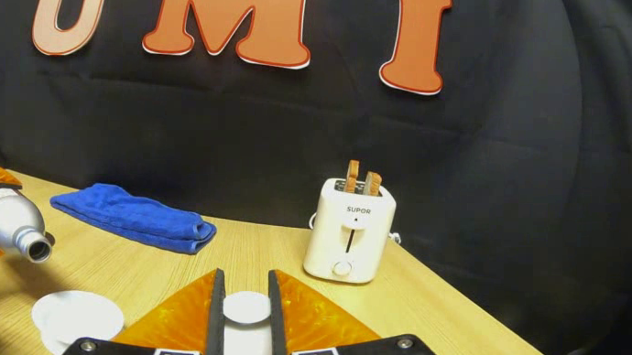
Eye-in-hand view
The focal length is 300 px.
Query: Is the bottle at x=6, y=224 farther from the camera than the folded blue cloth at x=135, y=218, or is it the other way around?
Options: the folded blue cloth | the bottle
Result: the folded blue cloth
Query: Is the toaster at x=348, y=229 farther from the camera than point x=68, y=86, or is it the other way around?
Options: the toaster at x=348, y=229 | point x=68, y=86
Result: point x=68, y=86
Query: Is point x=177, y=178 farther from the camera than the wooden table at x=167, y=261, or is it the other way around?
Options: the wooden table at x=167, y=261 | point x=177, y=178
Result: point x=177, y=178
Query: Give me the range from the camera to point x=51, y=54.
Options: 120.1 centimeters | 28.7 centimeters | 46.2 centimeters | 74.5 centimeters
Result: 46.2 centimeters
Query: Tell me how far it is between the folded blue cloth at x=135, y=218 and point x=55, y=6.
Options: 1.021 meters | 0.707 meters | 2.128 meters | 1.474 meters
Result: 0.707 meters
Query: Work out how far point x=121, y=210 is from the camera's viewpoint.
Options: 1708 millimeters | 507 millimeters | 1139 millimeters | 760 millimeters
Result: 507 millimeters
